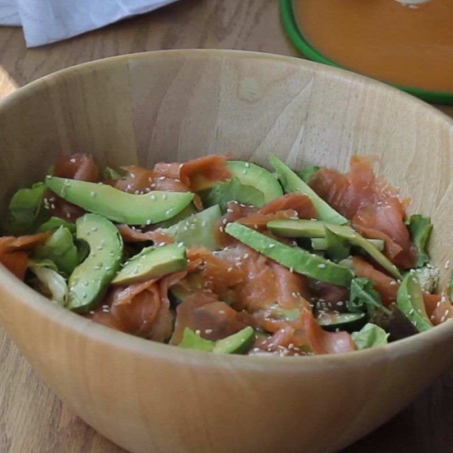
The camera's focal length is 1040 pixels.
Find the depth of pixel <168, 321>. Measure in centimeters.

Its depth is about 55.5 centimeters.

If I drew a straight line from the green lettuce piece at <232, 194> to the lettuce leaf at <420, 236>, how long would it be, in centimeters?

Straight line: 11.6 centimeters.

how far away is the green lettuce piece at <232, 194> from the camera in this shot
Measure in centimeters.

Roughly 64.1 centimeters from the viewpoint.

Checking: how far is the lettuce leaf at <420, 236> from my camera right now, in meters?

Somewhere near 0.625 meters.

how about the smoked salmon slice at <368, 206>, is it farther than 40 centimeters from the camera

yes

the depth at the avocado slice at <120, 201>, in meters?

It's about 0.623 meters away.

